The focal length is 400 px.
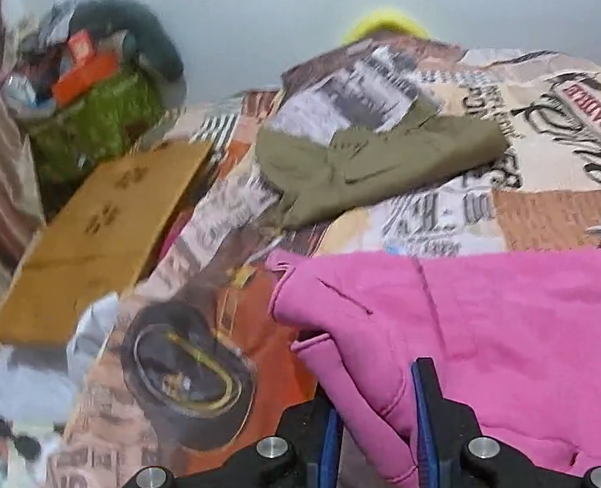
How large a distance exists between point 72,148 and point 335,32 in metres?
1.114

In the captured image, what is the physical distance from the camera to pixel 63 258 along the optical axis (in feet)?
2.022

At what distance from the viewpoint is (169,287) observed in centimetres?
37.8

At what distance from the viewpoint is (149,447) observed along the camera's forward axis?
0.264 metres

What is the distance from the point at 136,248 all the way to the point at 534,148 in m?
0.576

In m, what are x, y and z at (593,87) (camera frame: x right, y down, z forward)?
(0.470, -0.277, 0.501)

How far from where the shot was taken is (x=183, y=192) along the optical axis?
684 millimetres

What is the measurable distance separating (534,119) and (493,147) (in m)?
0.214

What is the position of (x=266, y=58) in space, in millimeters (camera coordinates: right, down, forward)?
(-166, -755, 1524)

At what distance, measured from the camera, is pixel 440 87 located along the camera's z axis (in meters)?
0.621

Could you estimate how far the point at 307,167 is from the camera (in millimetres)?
530

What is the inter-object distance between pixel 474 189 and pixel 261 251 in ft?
0.790

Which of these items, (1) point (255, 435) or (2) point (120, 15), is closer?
(1) point (255, 435)

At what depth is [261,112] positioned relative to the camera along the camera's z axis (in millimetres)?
984

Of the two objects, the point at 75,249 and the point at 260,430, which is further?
the point at 75,249

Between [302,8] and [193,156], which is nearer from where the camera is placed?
[193,156]

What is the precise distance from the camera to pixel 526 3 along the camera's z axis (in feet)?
3.841

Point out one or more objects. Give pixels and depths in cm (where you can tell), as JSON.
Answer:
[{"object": "pink pants", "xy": [558, 333]}, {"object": "wooden board", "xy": [102, 235], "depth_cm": 63.5}, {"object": "cluttered green basket", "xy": [90, 111], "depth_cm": 126.7}]
